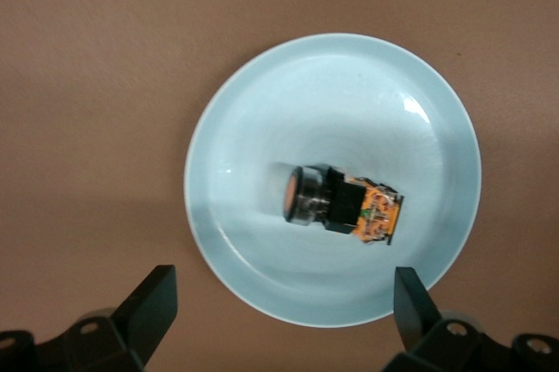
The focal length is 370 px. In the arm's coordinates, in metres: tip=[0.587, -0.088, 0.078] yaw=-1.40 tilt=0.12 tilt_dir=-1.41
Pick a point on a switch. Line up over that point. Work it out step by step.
Switch: pixel (339, 205)
Going straight down, the gripper lands at: (277, 231)
Offset right in the image: about 0.036 m
Offset up in the image: about 0.022 m
Image right, in the arm's axes = (cos(yaw), sin(yaw)) = (cos(-1.40), sin(-1.40)) = (0.170, -0.985)
Image up, in the arm's axes = (-sin(yaw), cos(yaw)) = (0.985, 0.170)
Move = offset right * image right + offset up * image up = 0.036 * (0.170, -0.985) + 0.022 * (0.985, 0.170) = (0.028, -0.032) m
Goal = tip + move = (0.587, -0.088) + (0.028, -0.032) = (0.615, -0.120) m
Length of the move = sqrt(0.028^2 + (-0.032)^2) = 0.043 m
Already lined up (within 0.02 m)? 0.043 >= 0.02, so no
